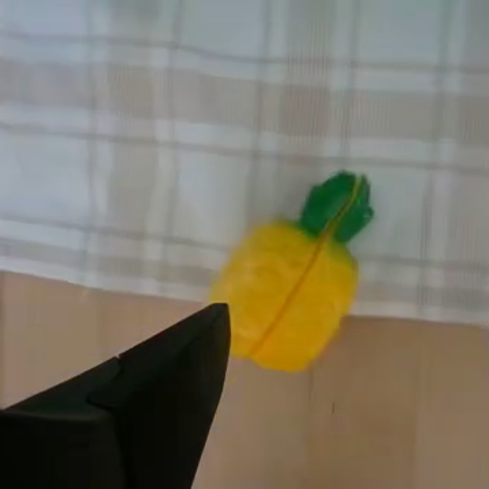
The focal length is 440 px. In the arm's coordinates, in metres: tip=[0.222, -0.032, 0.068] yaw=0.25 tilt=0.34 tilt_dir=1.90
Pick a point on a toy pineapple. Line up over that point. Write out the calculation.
Toy pineapple: at (287, 280)
Where the gripper would land: (345, 306)
Offset right in the image ≈ -0.018 m
Offset up in the image ≈ 0.009 m
Image right, in the arm's axes = (cos(yaw), sin(yaw)) = (cos(0.25), sin(0.25)) = (0.969, 0.247)
Image up, in the arm's axes = (-sin(yaw), cos(yaw)) = (-0.247, 0.969)
Move = offset right · image right + offset up · image up = -0.018 · (0.969, 0.247) + 0.009 · (-0.247, 0.969) = (-0.020, 0.004) m
Goal = tip + move = (0.222, -0.032) + (-0.020, 0.004) = (0.202, -0.028) m
Length of the move = √((-0.020)² + 0.004²) = 0.02040 m
Lined up before the move (within 0.02 m)? 0.02040 ≥ 0.02, so no
